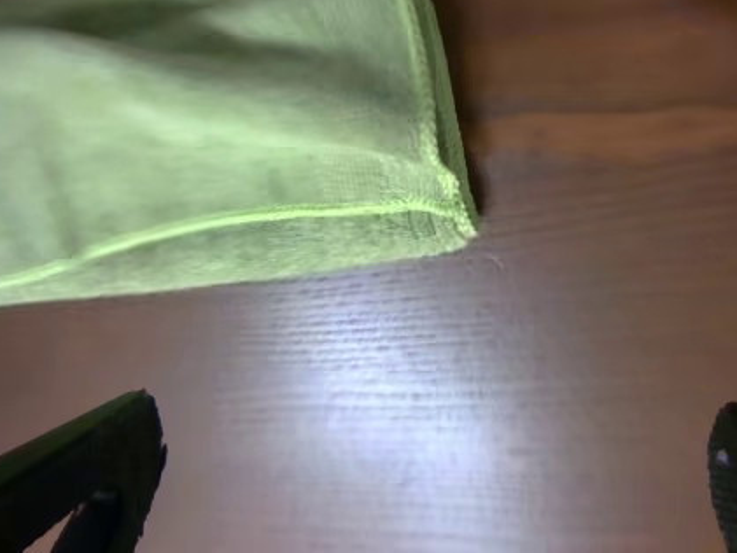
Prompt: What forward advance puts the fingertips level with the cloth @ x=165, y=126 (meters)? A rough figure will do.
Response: 0.12 m

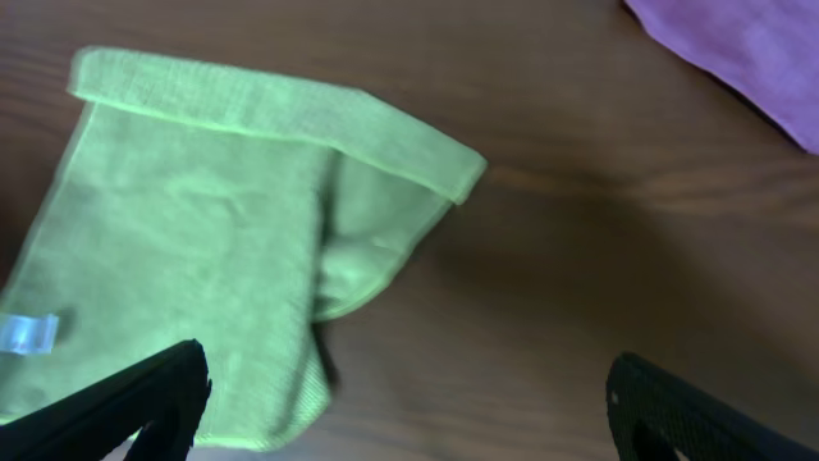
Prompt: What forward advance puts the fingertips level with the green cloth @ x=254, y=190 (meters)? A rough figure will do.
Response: 0.20 m

